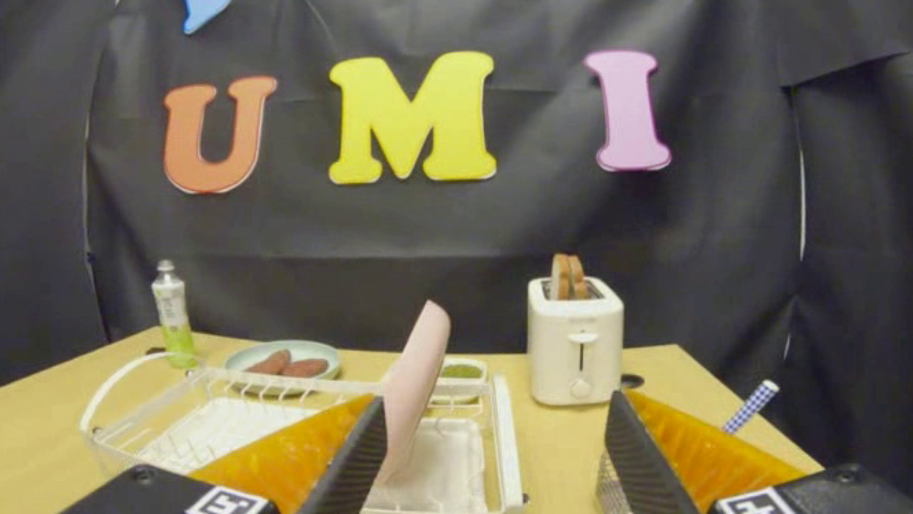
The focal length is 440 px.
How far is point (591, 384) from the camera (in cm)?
54.7
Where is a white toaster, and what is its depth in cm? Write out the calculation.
Pixel: (574, 329)
Opposite edges: (528, 341), (622, 341)
Size in pixels = 622 - 528 = 94 px
Real size ~ 12.4 cm
Depth = focal length * real size / size in pixels = 440 * 12.4 / 94 = 58.0 cm
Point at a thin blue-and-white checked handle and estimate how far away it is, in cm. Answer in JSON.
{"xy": [769, 386], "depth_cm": 26.9}
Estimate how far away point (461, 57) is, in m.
0.883
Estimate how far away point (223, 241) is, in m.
0.839
